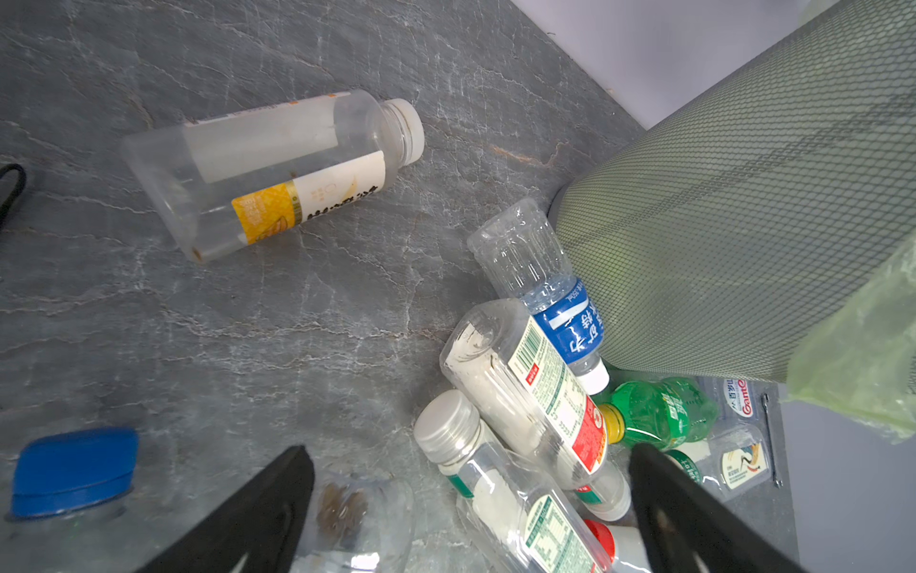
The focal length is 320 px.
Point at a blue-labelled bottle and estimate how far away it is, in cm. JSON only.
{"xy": [516, 249], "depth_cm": 23.6}
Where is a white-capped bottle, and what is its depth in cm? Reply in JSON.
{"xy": [520, 520], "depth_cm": 19.1}
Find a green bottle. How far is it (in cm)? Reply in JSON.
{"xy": [663, 412], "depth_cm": 29.3}
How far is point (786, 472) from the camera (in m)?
0.556
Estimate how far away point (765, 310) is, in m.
0.193
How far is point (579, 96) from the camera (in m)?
0.414
